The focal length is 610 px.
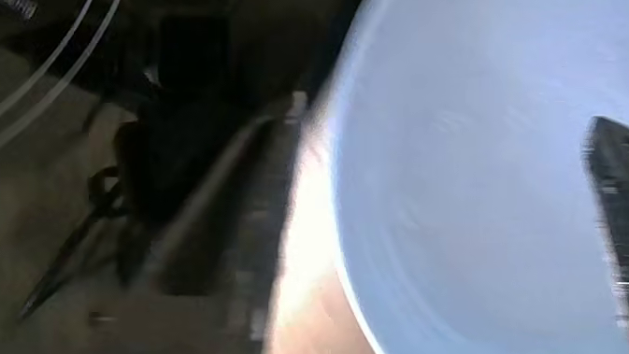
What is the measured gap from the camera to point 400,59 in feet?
0.587

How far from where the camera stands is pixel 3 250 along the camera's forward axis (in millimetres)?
176

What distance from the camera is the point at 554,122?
0.188 meters

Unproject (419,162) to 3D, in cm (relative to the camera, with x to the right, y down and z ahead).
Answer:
(3.2, -0.4, 18.4)

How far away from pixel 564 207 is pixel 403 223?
5.6 cm

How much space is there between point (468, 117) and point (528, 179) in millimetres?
29

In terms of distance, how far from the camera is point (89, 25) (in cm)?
16.8

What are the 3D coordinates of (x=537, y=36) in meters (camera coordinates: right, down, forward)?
(0.069, -0.043, 0.182)

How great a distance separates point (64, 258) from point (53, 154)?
30 millimetres

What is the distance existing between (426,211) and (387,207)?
1.3 centimetres

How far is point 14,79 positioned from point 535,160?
0.150 meters

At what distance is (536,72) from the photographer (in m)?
0.184

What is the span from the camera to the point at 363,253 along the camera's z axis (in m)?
0.178

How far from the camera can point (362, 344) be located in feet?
0.678

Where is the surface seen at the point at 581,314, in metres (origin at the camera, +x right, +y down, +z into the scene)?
(0.091, 0.047, 0.203)

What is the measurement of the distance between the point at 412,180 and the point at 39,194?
0.103 m

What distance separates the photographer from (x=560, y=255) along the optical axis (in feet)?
0.653

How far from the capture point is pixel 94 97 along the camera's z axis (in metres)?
0.172
